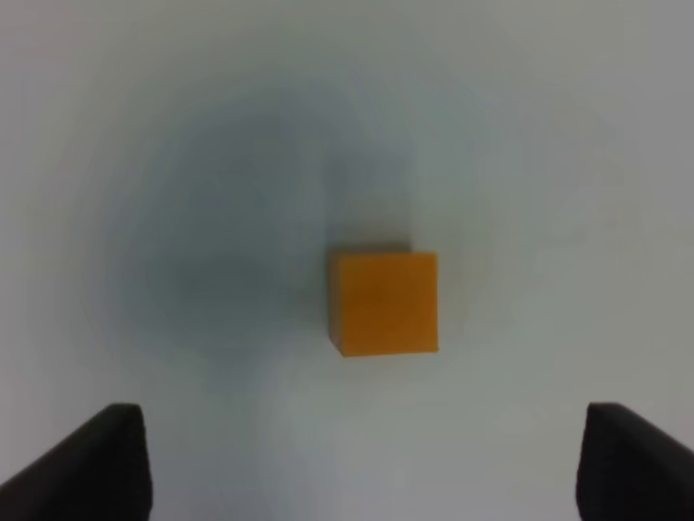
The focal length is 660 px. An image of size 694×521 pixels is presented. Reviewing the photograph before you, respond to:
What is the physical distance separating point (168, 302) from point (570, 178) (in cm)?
18.9

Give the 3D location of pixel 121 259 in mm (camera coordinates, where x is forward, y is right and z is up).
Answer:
(274, -96, 2)

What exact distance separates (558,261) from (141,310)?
18.8 cm

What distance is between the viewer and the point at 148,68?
0.899 ft

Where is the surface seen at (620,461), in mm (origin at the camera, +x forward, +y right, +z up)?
(104, 42, -31)

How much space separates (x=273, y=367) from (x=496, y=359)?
0.102m

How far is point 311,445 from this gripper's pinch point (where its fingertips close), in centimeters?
17.5

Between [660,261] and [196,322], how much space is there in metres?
0.217

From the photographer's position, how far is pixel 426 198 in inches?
11.63

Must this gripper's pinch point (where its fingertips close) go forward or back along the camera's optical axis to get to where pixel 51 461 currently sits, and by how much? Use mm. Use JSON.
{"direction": "back", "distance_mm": 23}

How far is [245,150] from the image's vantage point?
0.281 metres

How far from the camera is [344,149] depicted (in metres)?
0.288

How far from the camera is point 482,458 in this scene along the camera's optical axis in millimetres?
304

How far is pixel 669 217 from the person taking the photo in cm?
31.5

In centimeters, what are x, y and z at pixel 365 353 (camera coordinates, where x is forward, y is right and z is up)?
(25.4, 0.5, -3.4)

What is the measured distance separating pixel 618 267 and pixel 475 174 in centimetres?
8.2

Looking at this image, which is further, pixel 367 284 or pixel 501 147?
pixel 501 147

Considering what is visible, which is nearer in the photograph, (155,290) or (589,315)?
(155,290)

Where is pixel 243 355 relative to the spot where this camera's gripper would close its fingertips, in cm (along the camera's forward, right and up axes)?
(16.0, -5.1, -0.9)

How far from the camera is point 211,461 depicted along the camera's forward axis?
282 millimetres

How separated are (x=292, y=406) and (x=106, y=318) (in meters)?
0.086

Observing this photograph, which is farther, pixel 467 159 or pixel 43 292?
pixel 467 159

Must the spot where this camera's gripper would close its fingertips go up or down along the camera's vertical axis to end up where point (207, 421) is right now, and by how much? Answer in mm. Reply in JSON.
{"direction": "down", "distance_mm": 37}

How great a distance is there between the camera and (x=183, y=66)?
0.906 feet

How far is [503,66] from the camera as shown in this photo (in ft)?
0.981
